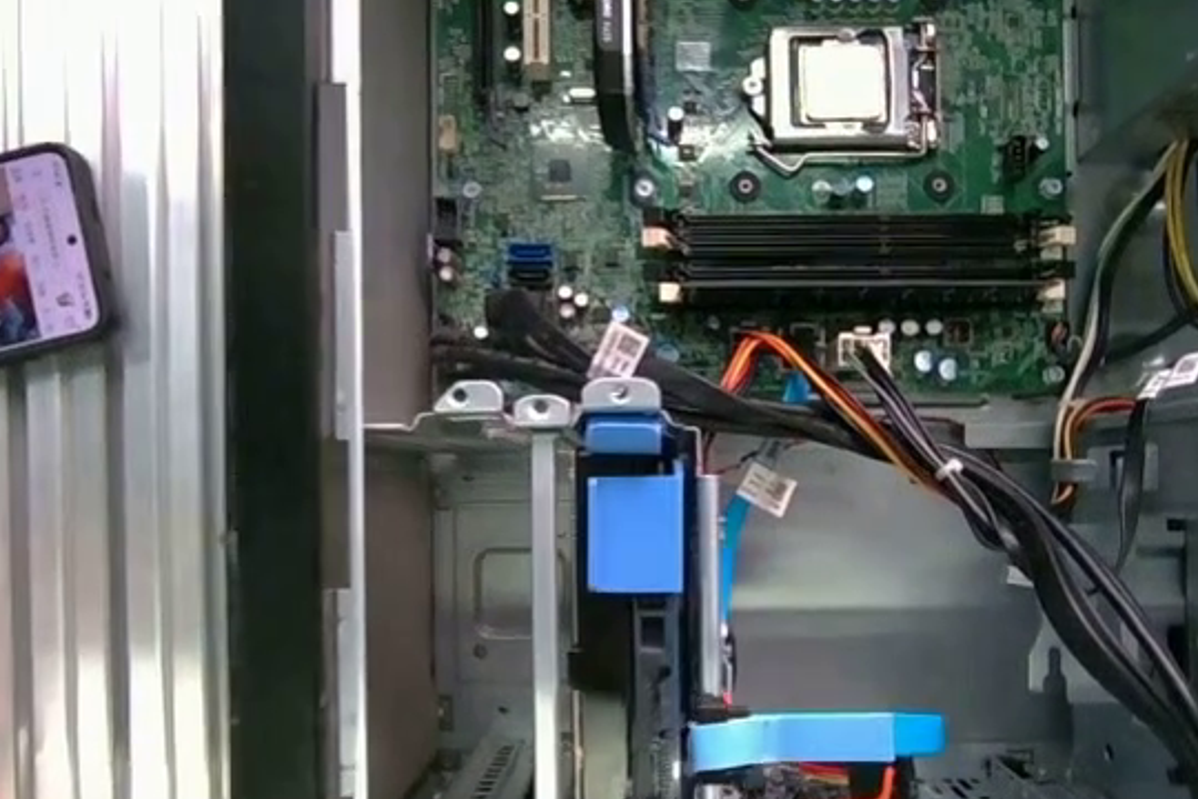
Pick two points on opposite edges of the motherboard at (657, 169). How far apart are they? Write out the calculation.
Actual size: about 24.3 cm
Endpoints: (435, 169), (1065, 169)
Size in the image = 1065 - 435 = 630 px
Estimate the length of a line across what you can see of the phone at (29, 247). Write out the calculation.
Actual size: about 8.1 cm
Endpoints: (29, 147), (29, 356)
Size in the image = 356 - 147 = 209 px
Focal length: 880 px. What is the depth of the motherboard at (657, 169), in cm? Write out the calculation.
Distance = focal length * actual size / size in the image = 880 * 24.3 / 630 = 33.9 cm
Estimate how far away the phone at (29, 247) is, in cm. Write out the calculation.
Distance = focal length * actual size / size in the image = 880 * 8.1 / 209 = 34.1 cm
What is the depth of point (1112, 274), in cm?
33.4
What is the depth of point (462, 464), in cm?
34.8
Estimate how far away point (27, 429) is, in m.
0.35
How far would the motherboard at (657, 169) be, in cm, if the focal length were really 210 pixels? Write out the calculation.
Distance = focal length * actual size / size in the image = 210 * 24.3 / 630 = 8.1 cm
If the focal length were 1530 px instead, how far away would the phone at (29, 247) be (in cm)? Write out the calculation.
Distance = focal length * actual size / size in the image = 1530 * 8.1 / 209 = 59.3 cm
